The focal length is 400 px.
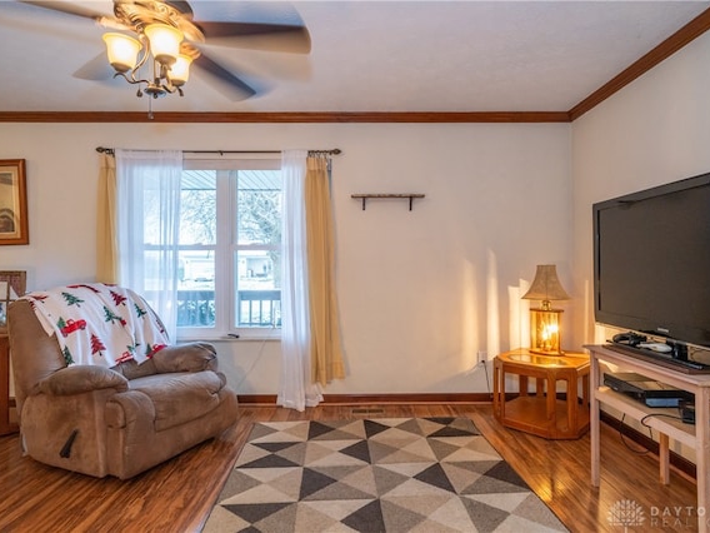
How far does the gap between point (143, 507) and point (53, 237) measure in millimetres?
2570

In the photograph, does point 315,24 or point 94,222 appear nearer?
point 315,24

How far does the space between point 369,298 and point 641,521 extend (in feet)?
7.26

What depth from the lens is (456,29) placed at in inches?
87.4

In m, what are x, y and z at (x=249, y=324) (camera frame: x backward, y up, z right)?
(-3.51, -0.52, -0.94)

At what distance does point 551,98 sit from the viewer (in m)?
3.20

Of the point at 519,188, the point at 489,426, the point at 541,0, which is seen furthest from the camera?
the point at 519,188

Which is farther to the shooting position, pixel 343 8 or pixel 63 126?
pixel 63 126

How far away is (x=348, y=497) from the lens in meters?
2.06

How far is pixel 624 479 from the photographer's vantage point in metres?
2.28

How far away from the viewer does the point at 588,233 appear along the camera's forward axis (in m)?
3.31

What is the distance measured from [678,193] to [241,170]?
3.02 metres

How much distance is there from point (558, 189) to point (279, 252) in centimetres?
253

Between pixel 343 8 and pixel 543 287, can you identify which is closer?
pixel 343 8

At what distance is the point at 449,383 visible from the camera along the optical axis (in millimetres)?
3502

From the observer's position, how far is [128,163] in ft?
10.9

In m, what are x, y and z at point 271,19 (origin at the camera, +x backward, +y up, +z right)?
(-2.05, 1.28, -0.43)

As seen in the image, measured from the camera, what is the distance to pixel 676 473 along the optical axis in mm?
2350

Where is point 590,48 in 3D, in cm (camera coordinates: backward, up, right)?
(-246, 134, 144)

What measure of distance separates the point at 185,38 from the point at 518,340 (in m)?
3.28

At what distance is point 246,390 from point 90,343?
4.37 feet

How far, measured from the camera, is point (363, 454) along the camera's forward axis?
2.52 m

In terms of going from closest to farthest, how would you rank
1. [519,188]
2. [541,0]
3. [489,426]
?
[541,0]
[489,426]
[519,188]
